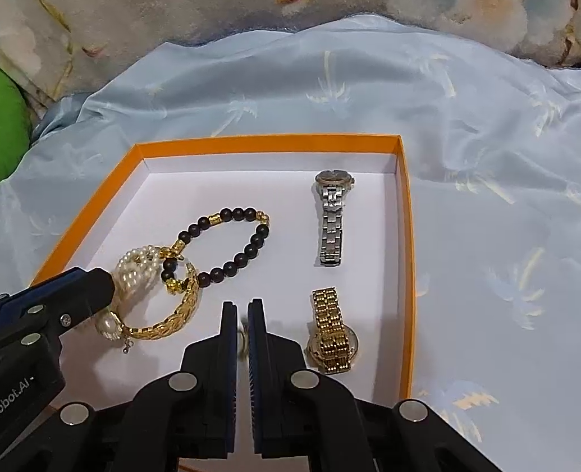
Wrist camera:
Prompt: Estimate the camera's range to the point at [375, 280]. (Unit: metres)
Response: 0.179 m

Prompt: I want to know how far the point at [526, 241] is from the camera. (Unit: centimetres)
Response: 17.5 cm

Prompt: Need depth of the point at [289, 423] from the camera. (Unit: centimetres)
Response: 7.1 cm

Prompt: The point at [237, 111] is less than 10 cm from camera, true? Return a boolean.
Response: false

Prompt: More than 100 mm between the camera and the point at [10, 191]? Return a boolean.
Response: true

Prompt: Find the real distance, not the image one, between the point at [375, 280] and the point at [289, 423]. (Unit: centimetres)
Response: 11.8 cm

